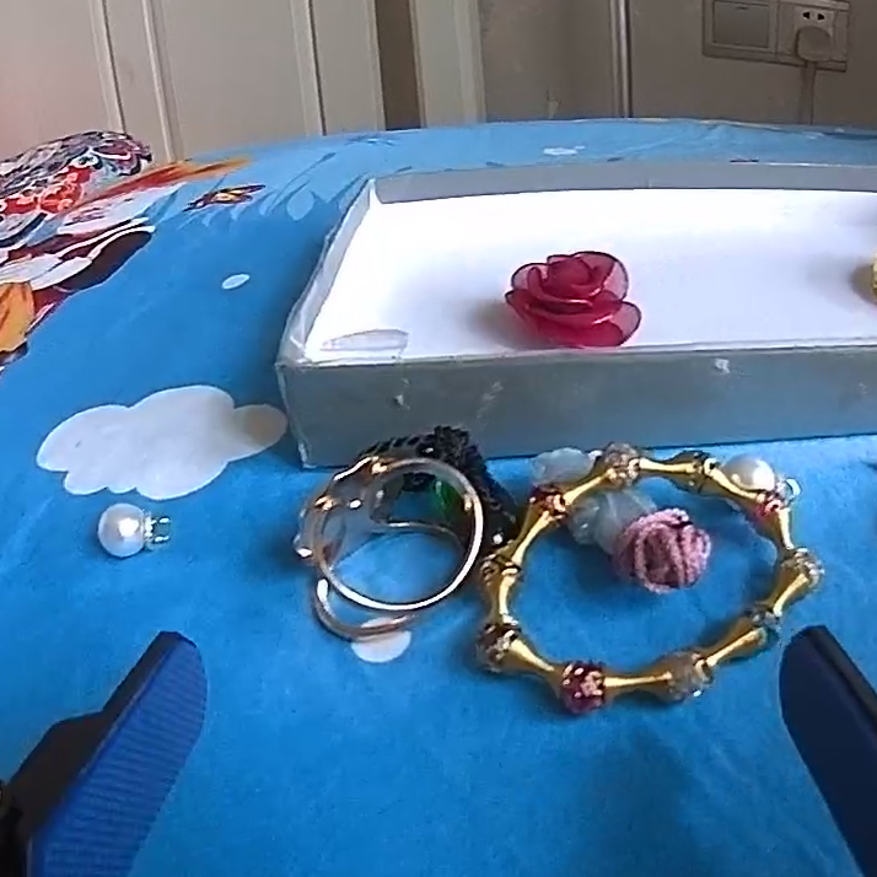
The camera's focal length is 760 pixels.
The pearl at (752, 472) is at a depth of 177 mm.
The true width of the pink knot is 19 mm.
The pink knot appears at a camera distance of 153 mm.
